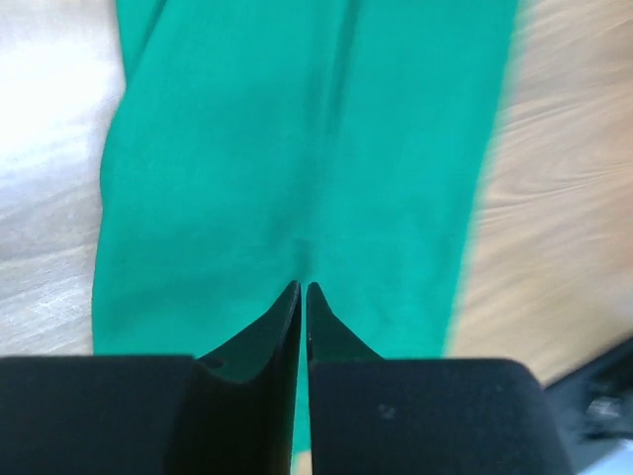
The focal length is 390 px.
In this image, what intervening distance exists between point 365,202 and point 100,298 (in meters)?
0.14

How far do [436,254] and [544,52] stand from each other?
0.14 metres

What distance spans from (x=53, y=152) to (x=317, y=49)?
0.12 m

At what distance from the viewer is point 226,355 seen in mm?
79

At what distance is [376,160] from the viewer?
0.21 metres

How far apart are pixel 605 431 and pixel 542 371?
0.397 feet

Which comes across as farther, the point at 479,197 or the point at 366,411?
the point at 479,197

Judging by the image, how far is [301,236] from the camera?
0.20 m

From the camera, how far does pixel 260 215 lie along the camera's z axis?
0.626 ft

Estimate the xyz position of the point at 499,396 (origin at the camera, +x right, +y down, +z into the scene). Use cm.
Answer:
(1.5, 1.3, 3.1)

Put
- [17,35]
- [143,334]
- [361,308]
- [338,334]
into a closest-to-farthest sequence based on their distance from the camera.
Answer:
[338,334]
[17,35]
[143,334]
[361,308]

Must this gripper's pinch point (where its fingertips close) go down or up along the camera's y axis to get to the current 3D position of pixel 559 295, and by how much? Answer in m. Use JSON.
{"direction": "down", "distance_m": 0.023}

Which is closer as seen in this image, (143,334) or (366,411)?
(366,411)

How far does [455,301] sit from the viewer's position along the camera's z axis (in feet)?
0.85

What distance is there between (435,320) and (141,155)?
0.20 meters

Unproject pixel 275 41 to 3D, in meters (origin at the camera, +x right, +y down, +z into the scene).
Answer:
(-0.019, -0.089, 0.170)

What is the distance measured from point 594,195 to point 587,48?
0.10 m

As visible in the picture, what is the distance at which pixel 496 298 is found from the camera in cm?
27.5

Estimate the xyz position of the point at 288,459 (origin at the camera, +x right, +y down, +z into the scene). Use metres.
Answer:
(-0.008, 0.053, 0.094)

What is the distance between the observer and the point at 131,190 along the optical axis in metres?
0.17

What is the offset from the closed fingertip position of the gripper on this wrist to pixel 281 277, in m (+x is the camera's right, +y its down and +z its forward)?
(-0.013, 0.000, 0.055)

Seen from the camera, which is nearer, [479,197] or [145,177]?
[145,177]

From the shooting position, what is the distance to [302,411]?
48 millimetres

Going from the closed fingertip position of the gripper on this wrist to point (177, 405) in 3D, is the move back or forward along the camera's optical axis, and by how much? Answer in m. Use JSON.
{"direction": "back", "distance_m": 0.116}

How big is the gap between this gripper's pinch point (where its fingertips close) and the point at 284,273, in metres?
0.06

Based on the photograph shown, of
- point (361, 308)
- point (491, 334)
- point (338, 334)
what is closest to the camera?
point (338, 334)

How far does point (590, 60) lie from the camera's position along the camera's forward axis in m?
0.25
